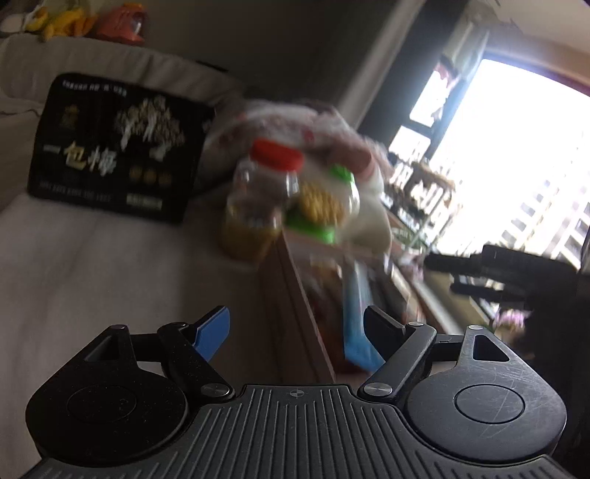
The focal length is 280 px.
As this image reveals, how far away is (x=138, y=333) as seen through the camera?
0.20 meters

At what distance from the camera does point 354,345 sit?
216mm

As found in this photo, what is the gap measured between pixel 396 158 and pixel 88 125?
2664 millimetres

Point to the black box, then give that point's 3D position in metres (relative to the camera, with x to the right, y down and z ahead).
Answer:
[110, 147], at (-0.225, -0.116, 0.265)

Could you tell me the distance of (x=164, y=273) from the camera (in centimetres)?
27.1

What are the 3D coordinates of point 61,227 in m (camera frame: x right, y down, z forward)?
(-0.273, -0.018, 0.234)

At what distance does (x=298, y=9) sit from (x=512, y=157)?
2225mm

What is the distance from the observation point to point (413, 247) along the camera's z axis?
2.25 meters

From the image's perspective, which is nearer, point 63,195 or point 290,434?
point 290,434

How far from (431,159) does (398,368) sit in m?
2.98

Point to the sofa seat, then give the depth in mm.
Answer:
(110,265), 239 mm

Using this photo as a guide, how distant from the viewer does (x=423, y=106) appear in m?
2.57

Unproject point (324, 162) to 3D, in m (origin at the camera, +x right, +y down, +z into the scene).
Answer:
(0.049, -0.136, 0.453)

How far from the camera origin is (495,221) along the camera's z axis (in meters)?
2.01

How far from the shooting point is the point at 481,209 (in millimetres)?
2125

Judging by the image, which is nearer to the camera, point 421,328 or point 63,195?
point 421,328

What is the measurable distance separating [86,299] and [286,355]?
0.19 metres

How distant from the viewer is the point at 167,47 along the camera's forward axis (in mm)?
776

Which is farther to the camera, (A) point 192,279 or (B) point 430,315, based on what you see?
(B) point 430,315
